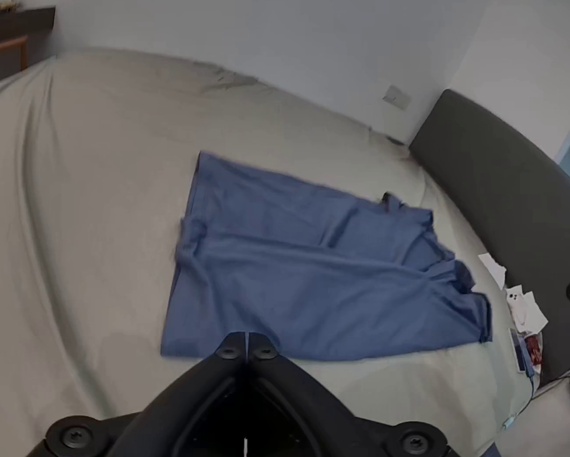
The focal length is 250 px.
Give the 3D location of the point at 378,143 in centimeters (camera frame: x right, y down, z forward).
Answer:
(48.2, -42.4, 117.2)

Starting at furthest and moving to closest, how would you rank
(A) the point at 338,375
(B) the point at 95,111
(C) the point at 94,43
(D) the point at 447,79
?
(D) the point at 447,79 > (C) the point at 94,43 > (B) the point at 95,111 > (A) the point at 338,375

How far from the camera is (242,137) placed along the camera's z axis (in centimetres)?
57.3

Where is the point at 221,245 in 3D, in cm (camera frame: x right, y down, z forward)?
(-8.3, 2.2, 31.9)

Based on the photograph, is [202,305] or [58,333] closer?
[58,333]

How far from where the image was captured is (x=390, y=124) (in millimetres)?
1376

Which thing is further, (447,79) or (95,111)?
(447,79)

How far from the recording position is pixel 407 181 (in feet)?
3.01

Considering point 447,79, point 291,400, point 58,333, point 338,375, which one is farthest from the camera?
point 447,79

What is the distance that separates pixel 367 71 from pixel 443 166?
65.1 cm

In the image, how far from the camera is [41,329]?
0.14 metres

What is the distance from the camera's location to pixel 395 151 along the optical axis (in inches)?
47.90

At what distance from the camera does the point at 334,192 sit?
1.797ft

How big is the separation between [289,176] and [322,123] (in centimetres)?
57.4

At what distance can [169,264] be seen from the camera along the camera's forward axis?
0.27 metres

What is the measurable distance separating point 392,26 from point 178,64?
1.11 m

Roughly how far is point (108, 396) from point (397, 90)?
5.407ft

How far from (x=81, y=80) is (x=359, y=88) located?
4.246 ft

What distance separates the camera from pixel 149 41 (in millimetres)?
871

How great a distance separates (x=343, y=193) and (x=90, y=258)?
1.659ft

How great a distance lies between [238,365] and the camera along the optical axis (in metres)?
0.08

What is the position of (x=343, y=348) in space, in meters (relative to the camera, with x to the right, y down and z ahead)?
(0.077, 0.149, 0.289)

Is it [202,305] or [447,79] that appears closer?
[202,305]
